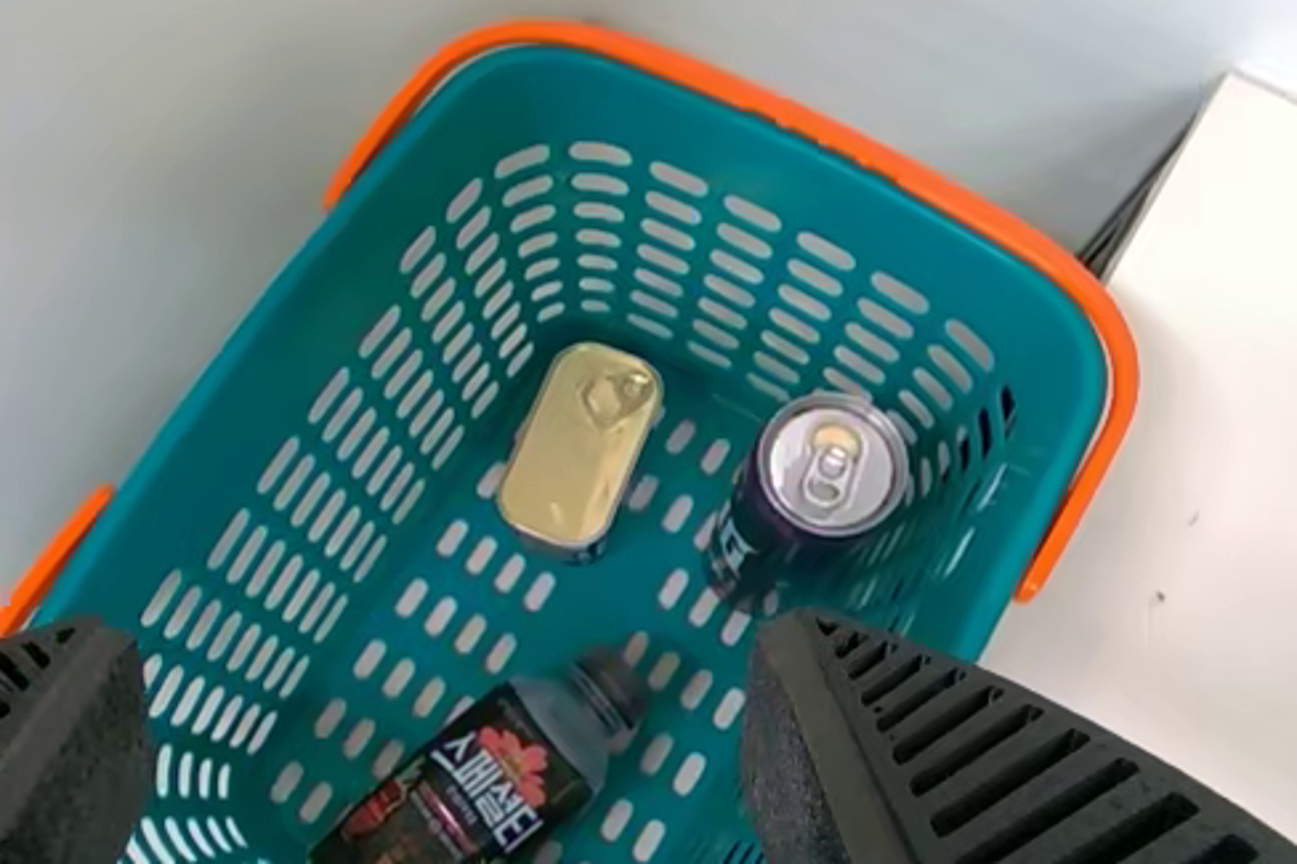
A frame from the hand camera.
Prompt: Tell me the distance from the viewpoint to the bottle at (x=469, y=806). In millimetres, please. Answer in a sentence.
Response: In this image, the depth of the bottle at (x=469, y=806) is roughly 435 millimetres.

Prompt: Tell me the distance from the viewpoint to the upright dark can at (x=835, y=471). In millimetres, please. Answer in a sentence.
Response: In this image, the depth of the upright dark can at (x=835, y=471) is roughly 378 millimetres.

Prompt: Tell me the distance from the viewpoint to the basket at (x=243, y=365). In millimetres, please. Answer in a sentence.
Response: In this image, the depth of the basket at (x=243, y=365) is roughly 349 millimetres.

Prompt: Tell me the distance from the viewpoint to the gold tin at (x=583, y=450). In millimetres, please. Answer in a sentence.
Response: In this image, the depth of the gold tin at (x=583, y=450) is roughly 492 millimetres.

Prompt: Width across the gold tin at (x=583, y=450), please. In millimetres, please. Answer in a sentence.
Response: Side to side, the width of the gold tin at (x=583, y=450) is about 56 millimetres.

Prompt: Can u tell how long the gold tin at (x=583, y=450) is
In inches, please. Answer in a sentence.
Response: The estimate for the length of the gold tin at (x=583, y=450) is 4.1 inches.

